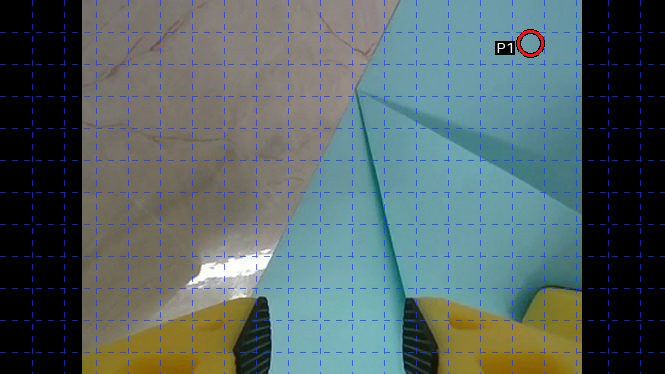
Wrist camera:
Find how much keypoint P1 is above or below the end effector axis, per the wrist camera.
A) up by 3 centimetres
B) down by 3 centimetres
A) up by 3 centimetres
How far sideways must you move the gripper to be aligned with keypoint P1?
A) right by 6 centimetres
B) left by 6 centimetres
A) right by 6 centimetres
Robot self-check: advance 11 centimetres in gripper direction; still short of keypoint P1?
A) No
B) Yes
A) No
